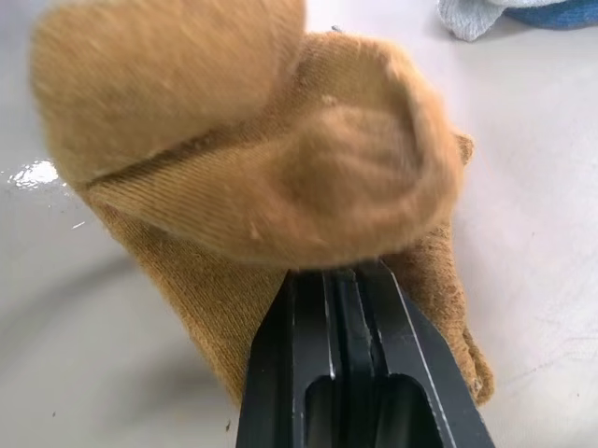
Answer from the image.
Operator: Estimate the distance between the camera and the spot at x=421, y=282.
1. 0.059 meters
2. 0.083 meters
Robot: 2.
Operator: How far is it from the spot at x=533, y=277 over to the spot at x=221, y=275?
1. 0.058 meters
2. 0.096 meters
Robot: 2.
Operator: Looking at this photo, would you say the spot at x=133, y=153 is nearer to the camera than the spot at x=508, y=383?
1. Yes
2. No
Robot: 1.
